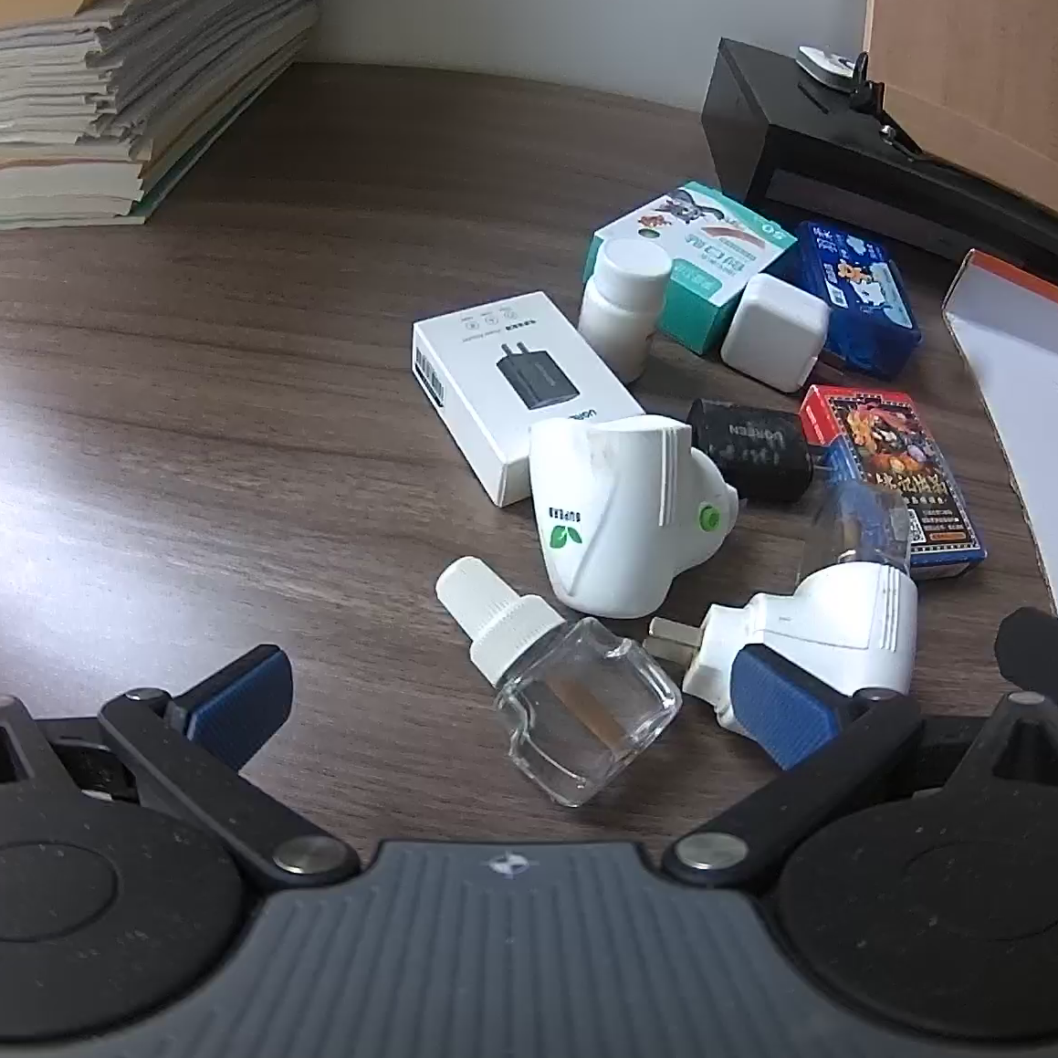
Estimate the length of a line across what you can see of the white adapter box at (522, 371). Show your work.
Actual size ≈ 6.3 cm
Edges: (447, 427), (577, 332)
Size in pixels = √((577 - 447)² + (427 - 332)²) = 161 px
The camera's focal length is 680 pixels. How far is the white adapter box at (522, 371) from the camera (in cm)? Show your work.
Depth = focal length × actual size / size in pixels = 680 × 6.3 / 161 = 26.6 cm
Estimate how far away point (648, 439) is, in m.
0.18
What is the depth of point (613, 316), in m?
0.25
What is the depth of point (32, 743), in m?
0.07
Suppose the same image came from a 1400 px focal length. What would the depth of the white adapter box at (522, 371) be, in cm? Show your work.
Depth = focal length × actual size / size in pixels = 1400 × 6.3 / 161 = 54.8 cm
